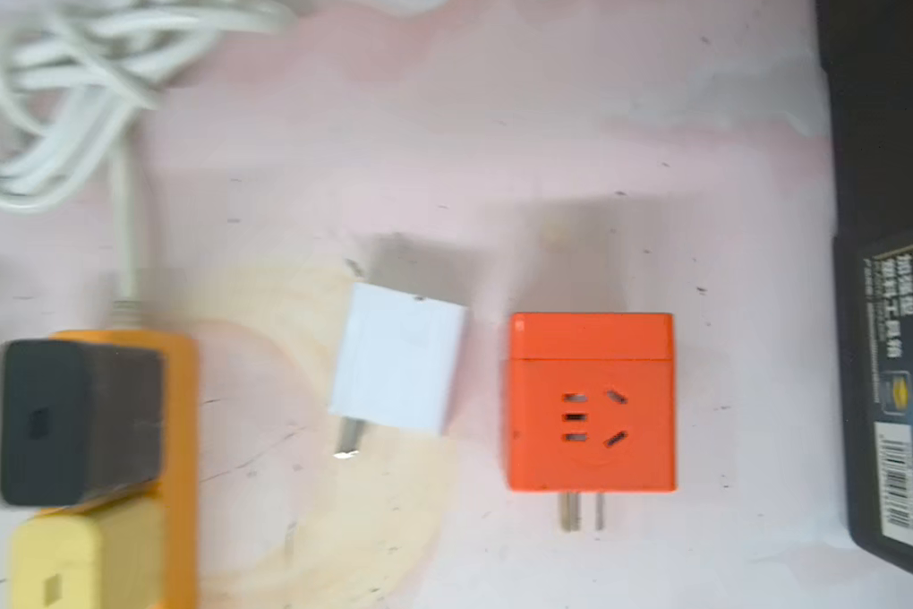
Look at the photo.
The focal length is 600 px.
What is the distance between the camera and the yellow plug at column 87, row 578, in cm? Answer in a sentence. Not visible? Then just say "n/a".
Its depth is about 19.3 centimetres.

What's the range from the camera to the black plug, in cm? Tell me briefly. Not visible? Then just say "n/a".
18.7 centimetres.

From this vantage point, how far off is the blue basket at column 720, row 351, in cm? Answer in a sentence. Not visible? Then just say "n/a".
n/a

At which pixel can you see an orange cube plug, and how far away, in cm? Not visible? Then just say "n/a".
column 593, row 401, 21.2 centimetres

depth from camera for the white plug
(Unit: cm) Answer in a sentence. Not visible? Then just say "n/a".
It's roughly 24.3 centimetres from the lens.

